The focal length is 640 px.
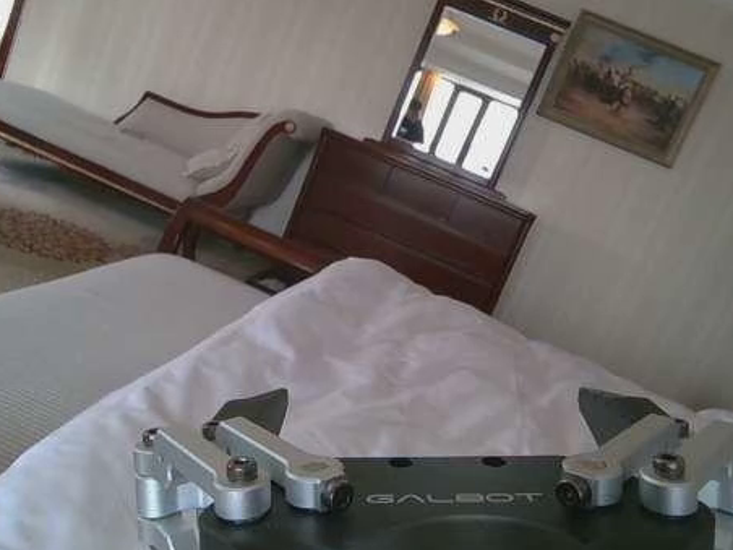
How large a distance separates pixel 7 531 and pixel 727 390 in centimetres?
390.7

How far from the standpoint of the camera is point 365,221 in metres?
3.28

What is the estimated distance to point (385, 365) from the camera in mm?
1085

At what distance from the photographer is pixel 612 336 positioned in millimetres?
3622

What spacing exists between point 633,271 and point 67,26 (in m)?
3.63

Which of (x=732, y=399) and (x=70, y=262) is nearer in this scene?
(x=70, y=262)

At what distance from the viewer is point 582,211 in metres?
3.54

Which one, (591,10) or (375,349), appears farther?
(591,10)

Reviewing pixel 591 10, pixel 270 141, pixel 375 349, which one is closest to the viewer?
pixel 375 349

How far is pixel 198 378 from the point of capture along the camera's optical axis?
0.75 meters

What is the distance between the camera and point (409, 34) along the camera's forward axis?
354.8cm

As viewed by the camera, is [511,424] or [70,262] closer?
[511,424]

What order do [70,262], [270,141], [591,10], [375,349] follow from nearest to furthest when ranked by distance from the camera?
[375,349] < [70,262] < [270,141] < [591,10]

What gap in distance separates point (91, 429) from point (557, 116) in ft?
10.97

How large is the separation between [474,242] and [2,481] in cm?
285.7

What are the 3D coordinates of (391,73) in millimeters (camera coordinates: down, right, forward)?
(-1146, 146, 3598)

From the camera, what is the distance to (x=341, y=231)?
10.863 feet

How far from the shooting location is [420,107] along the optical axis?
11.714 ft

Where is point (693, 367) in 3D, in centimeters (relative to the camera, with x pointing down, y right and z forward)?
(53.1, 187.4, 356.9)

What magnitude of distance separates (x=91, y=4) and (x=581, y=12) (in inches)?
111.96

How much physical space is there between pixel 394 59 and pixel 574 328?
1.86 m

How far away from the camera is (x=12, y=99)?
3.33m

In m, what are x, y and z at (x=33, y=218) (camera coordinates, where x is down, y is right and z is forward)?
(-0.252, -1.466, 2.877)
